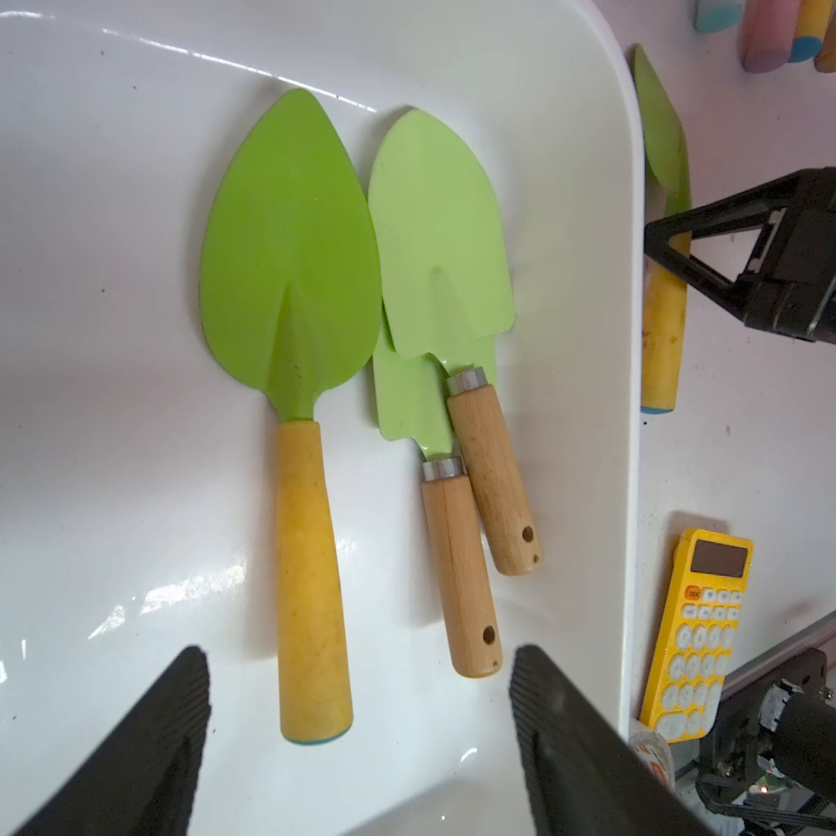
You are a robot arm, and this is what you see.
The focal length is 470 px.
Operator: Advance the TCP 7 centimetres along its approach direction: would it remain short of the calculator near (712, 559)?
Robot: Yep.
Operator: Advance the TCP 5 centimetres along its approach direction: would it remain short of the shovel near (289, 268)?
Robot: Yep.
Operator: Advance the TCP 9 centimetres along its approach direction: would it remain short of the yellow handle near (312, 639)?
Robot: Nope.
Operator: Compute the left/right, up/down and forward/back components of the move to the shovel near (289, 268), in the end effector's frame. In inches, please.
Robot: left 1.0, up 2.1 and forward 4.7
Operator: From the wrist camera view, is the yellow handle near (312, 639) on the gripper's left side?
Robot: Yep.
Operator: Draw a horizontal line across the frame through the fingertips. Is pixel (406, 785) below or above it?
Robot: Below.
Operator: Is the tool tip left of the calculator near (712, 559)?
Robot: Yep.
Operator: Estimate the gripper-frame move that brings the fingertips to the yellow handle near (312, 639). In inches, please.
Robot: left 0.6, down 1.9 and forward 1.8
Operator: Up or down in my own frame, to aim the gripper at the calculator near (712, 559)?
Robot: down
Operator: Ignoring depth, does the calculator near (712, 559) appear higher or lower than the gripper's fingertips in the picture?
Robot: Higher.
